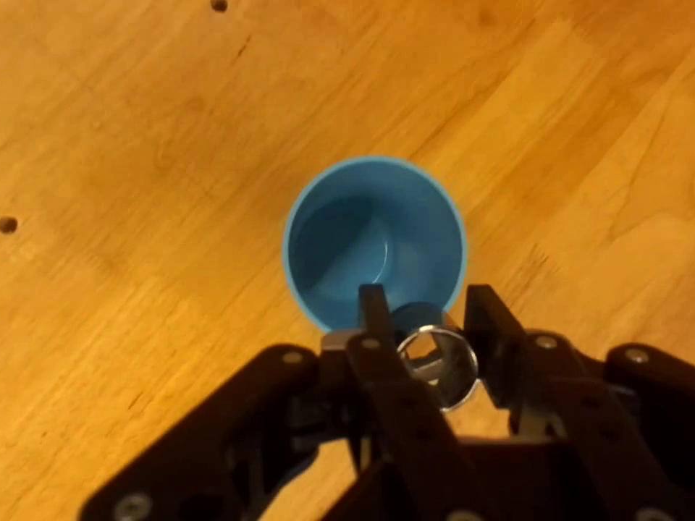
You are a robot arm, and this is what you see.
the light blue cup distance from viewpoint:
0.285 m.
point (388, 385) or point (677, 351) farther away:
Point (677, 351).
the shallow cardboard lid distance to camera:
No shallow cardboard lid visible.
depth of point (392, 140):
0.290 m.
